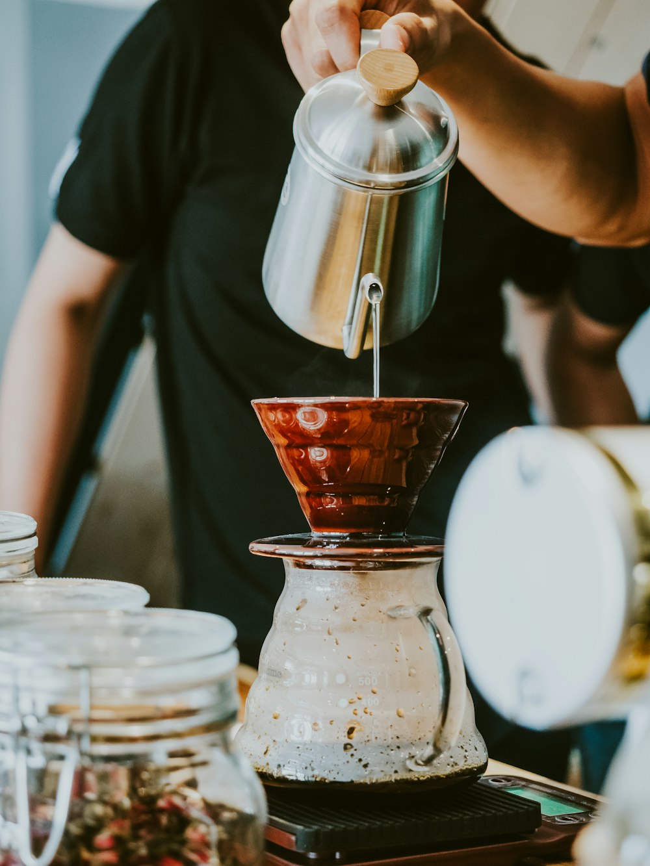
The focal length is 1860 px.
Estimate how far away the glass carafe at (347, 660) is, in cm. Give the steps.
Edges: (361, 536), (362, 787)
True span ≈ 12.8 cm
Span in pixels = √((362 - 361)² + (787 - 536)²) = 251 px
Distance = focal length × true span / span in pixels = 1860 × 12.8 / 251 = 94.9 cm
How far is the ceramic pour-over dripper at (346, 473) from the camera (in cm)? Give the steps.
Edges: (253, 408), (467, 408)
True span ≈ 11.0 cm
Span in pixels = 467 - 253 = 214 px
Distance = focal length × true span / span in pixels = 1860 × 11.0 / 214 = 95.6 cm
